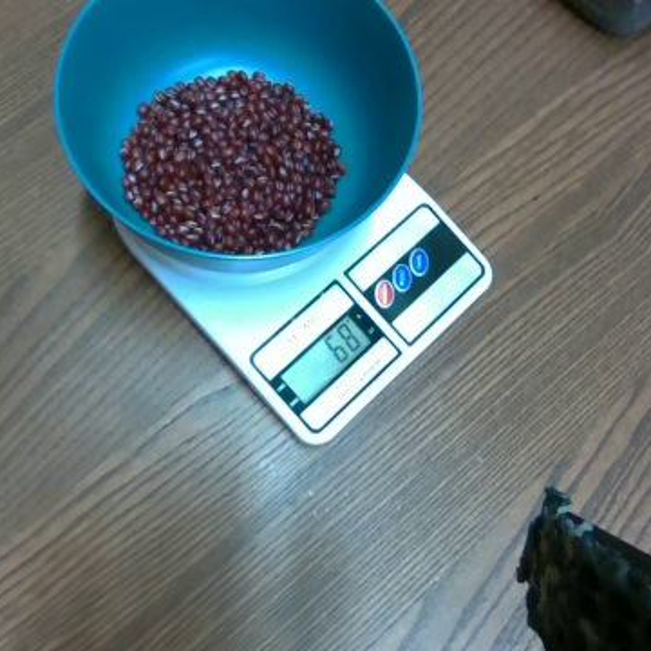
With a tolerance of 1.4in, is the gripper pointed at the bowl near 330,46? Write 1 for yes and 0 for no.

0

How far is the scale near 320,324 in front of your fingers, counting only the direction they point? Use inches. Use a full sentence.

The fingertips would draw level with the scale near 320,324 after a forward move of 8.7in.

Would the gripper still be short of the bowl near 330,46 after advancing 20in in the direction it points? Write 1 for yes and 0 for no.

0

